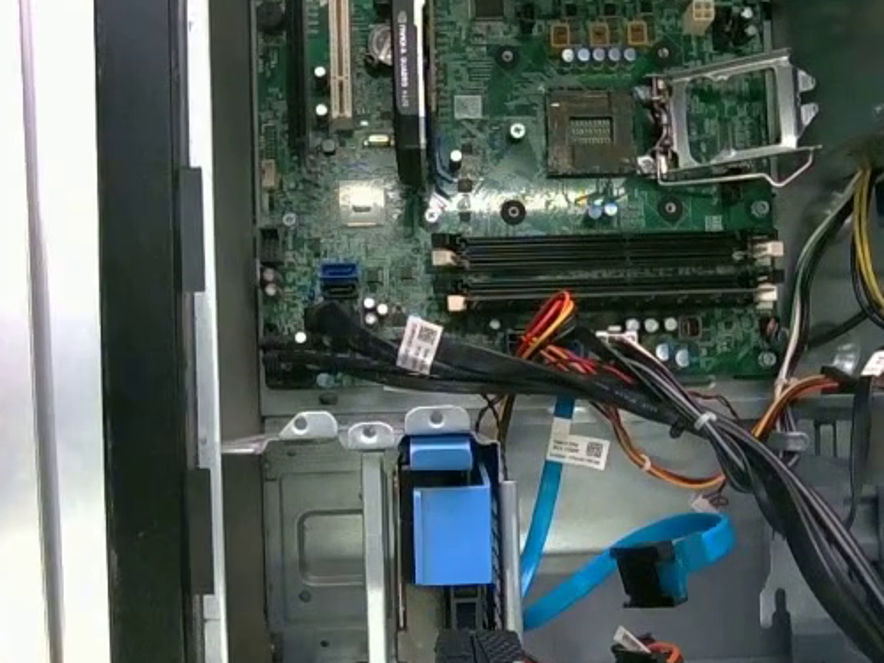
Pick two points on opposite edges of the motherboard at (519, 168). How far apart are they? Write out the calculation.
Actual span ≈ 22.9 cm
Edges: (259, 168), (752, 168)
Span in the image = 752 − 259 = 493 px
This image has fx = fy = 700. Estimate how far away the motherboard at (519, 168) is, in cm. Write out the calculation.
Distance = focal length × actual span ÷ span in the image = 700 × 22.9 ÷ 493 = 32.5 cm
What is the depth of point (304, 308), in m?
0.329
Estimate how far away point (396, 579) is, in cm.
19.4
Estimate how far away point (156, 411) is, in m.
0.171
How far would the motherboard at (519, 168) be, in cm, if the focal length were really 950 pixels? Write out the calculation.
Distance = focal length × actual span ÷ span in the image = 950 × 22.9 ÷ 493 = 44.1 cm
